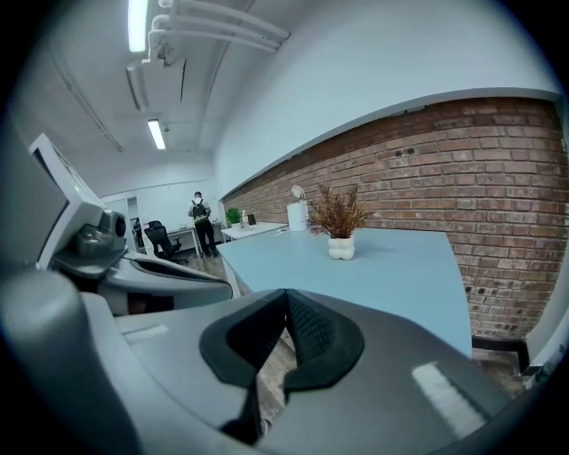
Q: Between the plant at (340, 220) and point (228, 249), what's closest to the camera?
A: The plant at (340, 220)
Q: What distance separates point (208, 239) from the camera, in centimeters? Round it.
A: Roughly 321 centimeters
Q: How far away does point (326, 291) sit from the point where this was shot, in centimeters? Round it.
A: Roughly 30 centimeters
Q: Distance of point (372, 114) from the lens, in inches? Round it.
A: Roughly 20 inches
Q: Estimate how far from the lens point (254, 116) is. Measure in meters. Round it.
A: Roughly 1.38 meters
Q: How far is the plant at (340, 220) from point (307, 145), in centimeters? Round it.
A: Roughly 80 centimeters
